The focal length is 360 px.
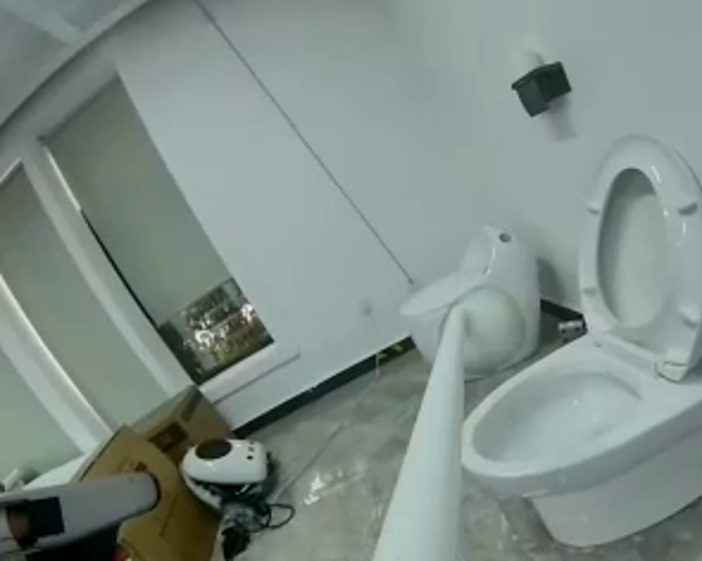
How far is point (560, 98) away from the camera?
3.701 feet

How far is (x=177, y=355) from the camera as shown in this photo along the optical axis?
101.65 inches

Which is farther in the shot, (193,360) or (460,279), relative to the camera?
(193,360)

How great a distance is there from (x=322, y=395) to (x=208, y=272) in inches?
44.99

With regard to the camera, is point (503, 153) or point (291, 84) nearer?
point (503, 153)

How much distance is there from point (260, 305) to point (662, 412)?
7.115 feet

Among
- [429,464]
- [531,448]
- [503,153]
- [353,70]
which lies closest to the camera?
[429,464]

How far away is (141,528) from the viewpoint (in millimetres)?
1084

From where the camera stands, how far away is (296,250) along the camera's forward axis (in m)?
2.29

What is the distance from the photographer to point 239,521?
1.38 meters

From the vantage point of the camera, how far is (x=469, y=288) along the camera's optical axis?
1.50 metres

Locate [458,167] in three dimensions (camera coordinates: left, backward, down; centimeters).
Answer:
(-62.6, -219.0, -70.8)

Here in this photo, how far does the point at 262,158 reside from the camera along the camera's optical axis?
2.22m

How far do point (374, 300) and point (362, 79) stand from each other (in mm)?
1344

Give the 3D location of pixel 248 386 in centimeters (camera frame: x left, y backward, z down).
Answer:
(71.0, -238.6, 68.8)

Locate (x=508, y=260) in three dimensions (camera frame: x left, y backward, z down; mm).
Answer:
(-651, -1460, -107)

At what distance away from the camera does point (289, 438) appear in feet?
6.66

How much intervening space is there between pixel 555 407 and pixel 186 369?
8.335ft

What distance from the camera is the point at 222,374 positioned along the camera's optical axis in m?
2.52

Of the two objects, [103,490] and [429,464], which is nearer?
[429,464]

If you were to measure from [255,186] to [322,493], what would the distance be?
174.8 centimetres

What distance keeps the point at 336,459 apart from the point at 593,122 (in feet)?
5.60

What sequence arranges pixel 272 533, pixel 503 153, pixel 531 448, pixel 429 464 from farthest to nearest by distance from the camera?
pixel 503 153
pixel 272 533
pixel 531 448
pixel 429 464
